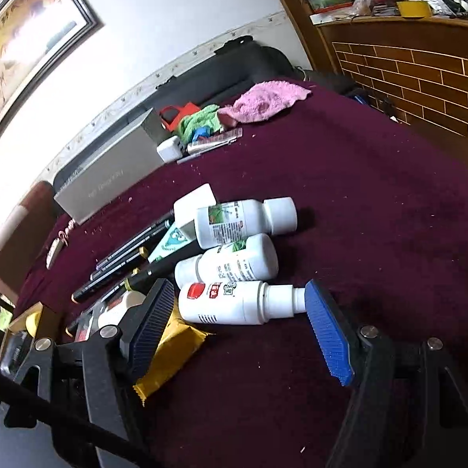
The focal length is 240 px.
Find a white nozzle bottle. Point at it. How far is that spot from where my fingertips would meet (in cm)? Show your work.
Where the fingertips would meet: pixel (239, 289), depth ≈ 12.9 cm
White nozzle bottle: pixel (220, 301), depth ≈ 14.7 cm
Forward = object depth - fingertip depth = 14.7 - 12.9 = 1.8 cm
Right of the fingertips ≈ -1.2 cm
Down from the fingertips ≈ 1.3 cm
Straight-line distance = √(forward² + right² + down²) = √(1.8² + (-1.2)² + 1.3²) = 2.5 cm
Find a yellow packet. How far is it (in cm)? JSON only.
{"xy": [181, 339], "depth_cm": 14.7}
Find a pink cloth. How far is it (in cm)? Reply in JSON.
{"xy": [266, 98], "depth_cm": 37.5}
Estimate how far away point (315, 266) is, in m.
0.167
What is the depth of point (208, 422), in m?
0.118
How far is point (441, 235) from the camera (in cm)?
12.5
